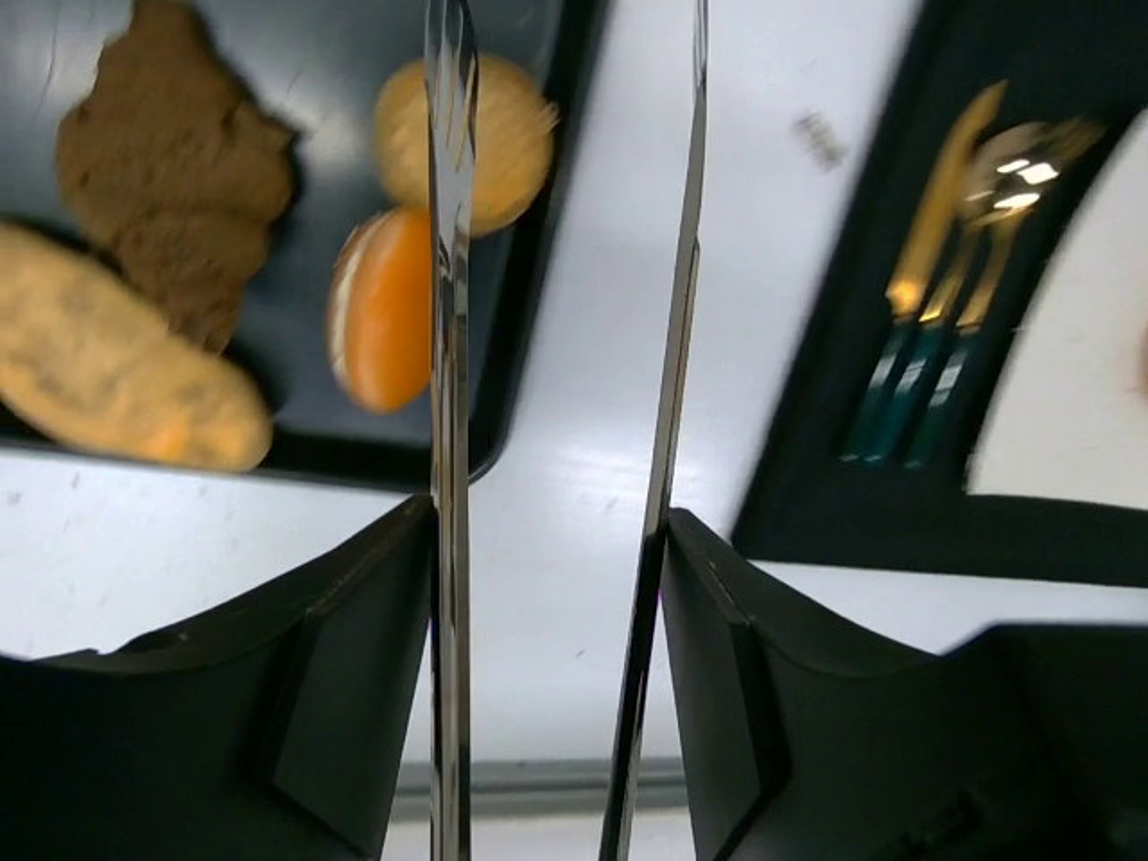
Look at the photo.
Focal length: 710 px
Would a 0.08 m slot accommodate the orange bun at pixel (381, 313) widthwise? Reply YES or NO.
YES
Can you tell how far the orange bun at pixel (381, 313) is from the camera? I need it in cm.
about 25.8 cm
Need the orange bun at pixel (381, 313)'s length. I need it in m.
about 0.076 m
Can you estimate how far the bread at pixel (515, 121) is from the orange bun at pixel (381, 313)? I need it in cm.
about 8.5 cm
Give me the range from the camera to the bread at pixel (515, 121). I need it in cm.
about 25.6 cm
